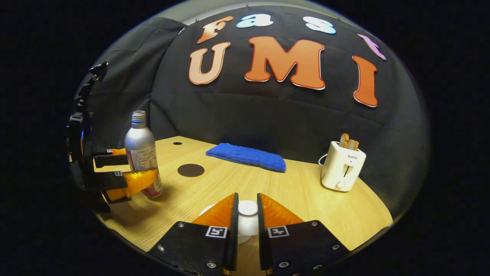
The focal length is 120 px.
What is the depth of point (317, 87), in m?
0.414
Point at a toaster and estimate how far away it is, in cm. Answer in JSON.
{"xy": [342, 166], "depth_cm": 29.2}
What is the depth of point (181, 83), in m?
0.629
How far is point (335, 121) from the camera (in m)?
0.432
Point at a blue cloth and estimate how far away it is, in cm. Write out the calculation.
Location: (247, 156)
Edge pixels: (211, 148), (285, 164)
Span in pixels = √((285 − 211)² + (164 − 148)²) = 76 px
Real span ≈ 35.7 cm
Distance = focal length × real span / span in pixels = 120 × 35.7 / 76 = 56.4 cm
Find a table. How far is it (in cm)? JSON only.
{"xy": [306, 203], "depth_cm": 27.6}
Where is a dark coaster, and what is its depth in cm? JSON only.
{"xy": [190, 170], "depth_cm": 39.0}
